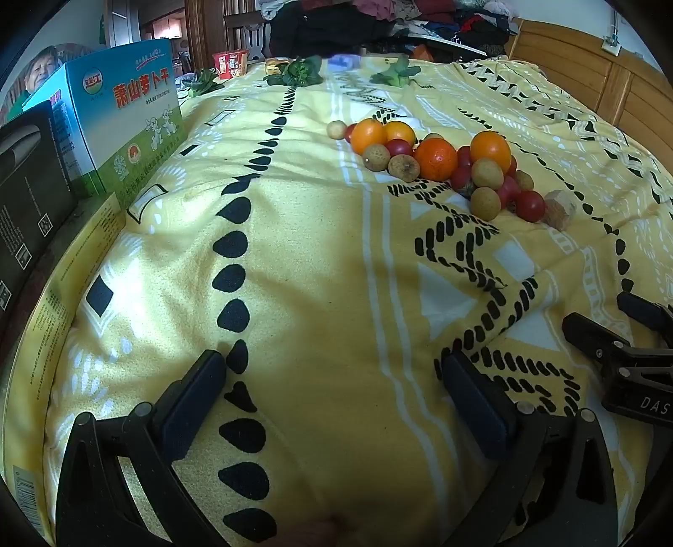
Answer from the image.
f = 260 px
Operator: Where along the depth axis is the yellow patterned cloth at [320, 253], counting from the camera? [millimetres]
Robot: 121 millimetres
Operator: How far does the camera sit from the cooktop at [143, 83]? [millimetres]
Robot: can't see any cooktop
